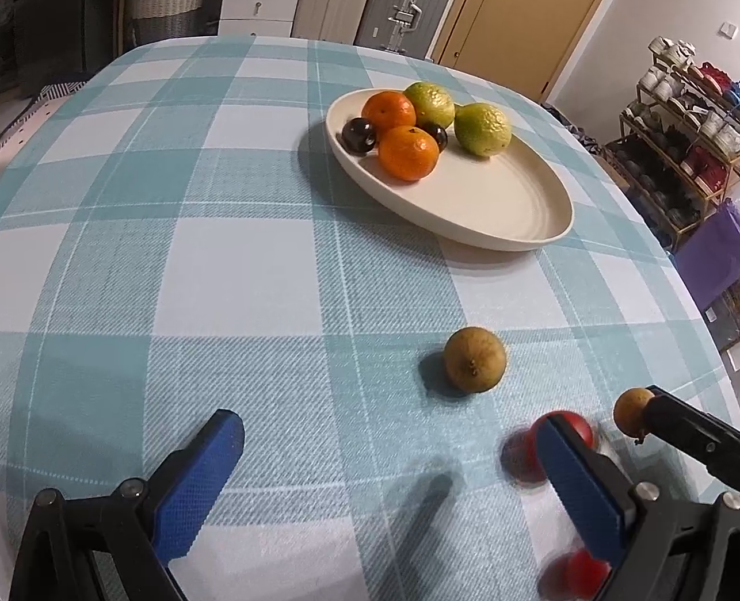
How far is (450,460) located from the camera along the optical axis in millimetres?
150

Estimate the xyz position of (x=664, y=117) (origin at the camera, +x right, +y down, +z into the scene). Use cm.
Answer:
(167.3, -108.7, 129.0)

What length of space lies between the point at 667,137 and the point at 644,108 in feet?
0.80

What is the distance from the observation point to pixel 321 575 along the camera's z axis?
0.11 metres

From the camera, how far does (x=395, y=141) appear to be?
0.777ft

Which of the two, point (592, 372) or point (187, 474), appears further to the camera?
point (592, 372)

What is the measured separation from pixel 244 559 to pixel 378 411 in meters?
0.09

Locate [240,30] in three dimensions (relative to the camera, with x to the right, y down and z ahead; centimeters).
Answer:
(-75.5, -152.7, 146.9)

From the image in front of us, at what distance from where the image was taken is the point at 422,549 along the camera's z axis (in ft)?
0.40

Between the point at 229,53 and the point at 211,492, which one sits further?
the point at 229,53

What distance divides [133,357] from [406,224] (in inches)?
7.32

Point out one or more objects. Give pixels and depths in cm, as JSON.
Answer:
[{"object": "checked table", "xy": [261, 274], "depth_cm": 18.4}]

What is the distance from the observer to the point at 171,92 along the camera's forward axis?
0.29 metres

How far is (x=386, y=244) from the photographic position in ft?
0.72

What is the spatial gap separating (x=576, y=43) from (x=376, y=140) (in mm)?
3311

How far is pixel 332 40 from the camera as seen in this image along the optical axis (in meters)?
1.61

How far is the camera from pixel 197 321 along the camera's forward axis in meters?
0.16

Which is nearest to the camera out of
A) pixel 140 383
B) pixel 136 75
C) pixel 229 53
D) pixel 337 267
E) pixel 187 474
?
pixel 187 474
